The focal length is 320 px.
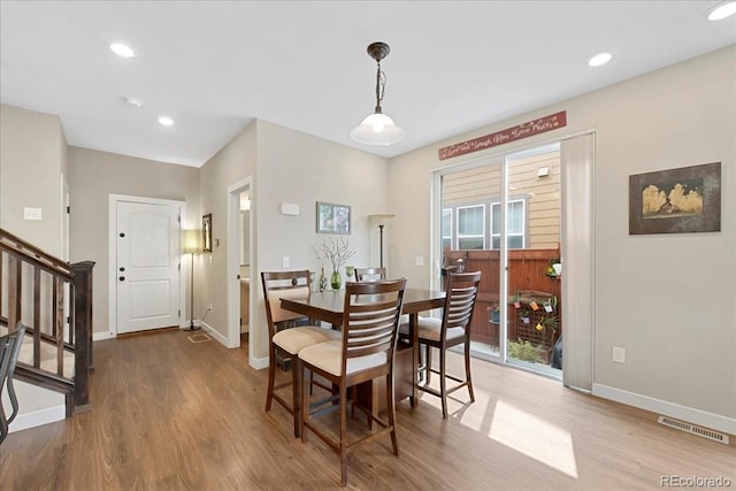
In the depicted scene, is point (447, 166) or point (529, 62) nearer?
point (529, 62)

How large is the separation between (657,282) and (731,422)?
3.33 ft

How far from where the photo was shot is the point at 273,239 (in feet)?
11.7

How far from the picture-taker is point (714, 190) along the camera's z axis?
90.7 inches

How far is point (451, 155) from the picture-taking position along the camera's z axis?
159 inches

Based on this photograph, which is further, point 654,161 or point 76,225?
point 76,225

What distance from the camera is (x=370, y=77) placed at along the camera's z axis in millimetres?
2674

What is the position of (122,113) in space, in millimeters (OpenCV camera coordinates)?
(-2591, -1395, 3367)

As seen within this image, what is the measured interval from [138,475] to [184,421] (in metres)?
0.57

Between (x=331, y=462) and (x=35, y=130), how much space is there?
14.1ft

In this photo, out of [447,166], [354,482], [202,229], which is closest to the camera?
[354,482]

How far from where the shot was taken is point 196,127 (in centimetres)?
372

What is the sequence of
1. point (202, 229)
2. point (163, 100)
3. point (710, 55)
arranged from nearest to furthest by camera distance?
point (710, 55), point (163, 100), point (202, 229)

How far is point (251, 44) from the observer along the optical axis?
224 cm

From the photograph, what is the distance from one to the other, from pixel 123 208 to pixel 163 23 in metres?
3.73

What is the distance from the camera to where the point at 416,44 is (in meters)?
2.24

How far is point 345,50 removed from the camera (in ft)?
7.54

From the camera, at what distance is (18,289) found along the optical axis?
7.62ft

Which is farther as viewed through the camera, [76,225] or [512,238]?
[76,225]

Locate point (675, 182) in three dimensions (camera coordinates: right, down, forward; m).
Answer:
(2.36, -0.49, 2.45)

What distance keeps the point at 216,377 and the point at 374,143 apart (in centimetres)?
276

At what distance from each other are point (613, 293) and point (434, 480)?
219cm

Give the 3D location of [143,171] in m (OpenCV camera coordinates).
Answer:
(-3.49, -1.14, 4.95)
